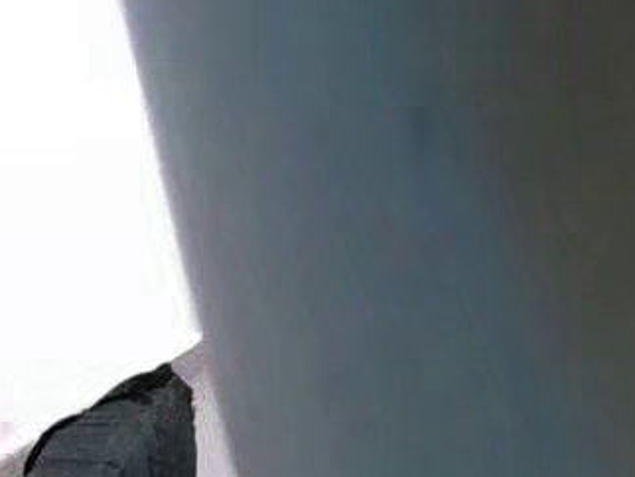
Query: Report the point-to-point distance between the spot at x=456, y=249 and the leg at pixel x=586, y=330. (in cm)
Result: Best guess: 0.8 cm.
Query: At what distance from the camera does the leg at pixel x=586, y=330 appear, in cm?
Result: 4.1 cm from the camera.
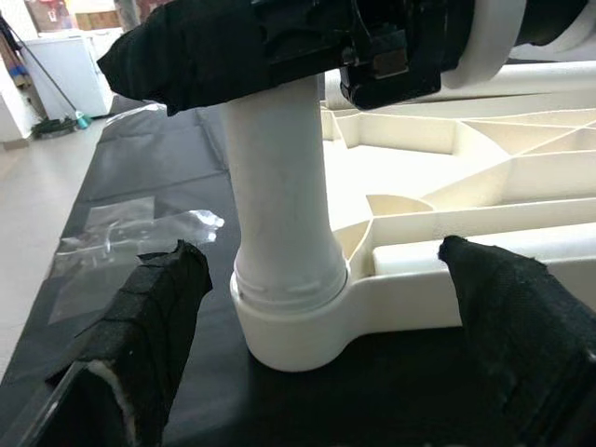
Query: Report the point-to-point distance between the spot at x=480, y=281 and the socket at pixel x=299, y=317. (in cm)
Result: Best guess: 8.9 cm.
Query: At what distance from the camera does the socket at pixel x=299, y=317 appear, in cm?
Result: 15.9 cm from the camera.
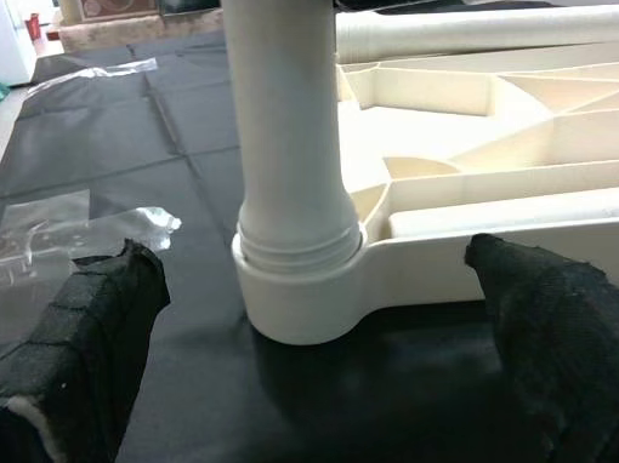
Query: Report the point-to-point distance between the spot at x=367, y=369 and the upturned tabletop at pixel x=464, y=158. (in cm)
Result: Best guess: 12.2 cm.
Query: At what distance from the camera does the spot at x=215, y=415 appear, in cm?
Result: 17.8 cm from the camera.
